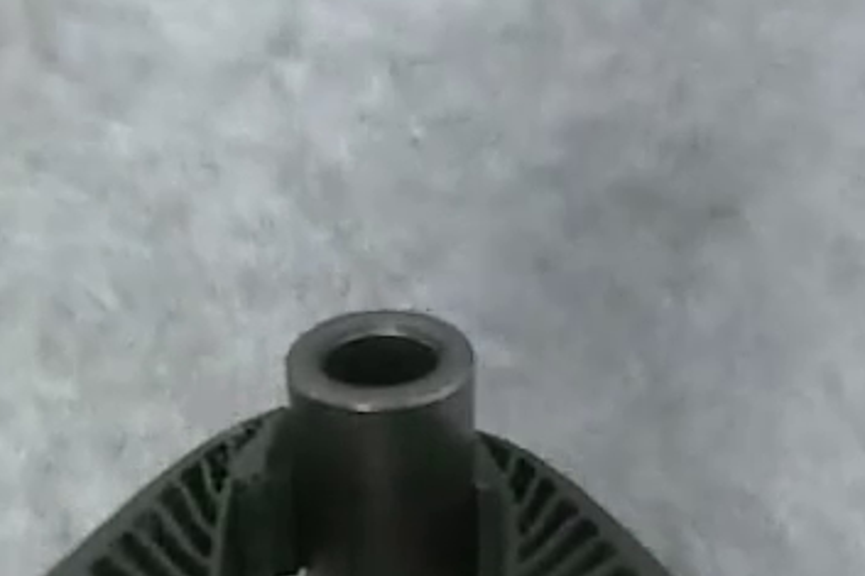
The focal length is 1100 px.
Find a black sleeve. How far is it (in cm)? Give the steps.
Position in the image: (381, 496)
Edge pixels: (300, 496), (476, 496)
Span in pixels = 476 - 300 = 176 px
Physical span: about 2.0 cm
Depth = focal length * physical span / span in pixels = 1100 * 2.0 / 176 = 12.5 cm
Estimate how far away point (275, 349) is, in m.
0.247
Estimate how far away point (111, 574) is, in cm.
10.1
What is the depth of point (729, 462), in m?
0.250
